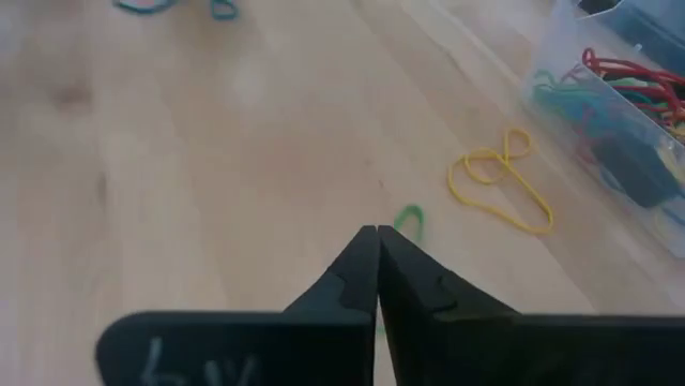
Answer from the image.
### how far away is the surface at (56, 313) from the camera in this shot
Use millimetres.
179 mm

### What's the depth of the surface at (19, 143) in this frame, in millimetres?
237 mm

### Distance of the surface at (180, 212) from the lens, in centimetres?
21.7 cm

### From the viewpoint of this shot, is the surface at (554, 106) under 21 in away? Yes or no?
yes

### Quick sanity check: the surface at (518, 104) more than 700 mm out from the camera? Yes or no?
no

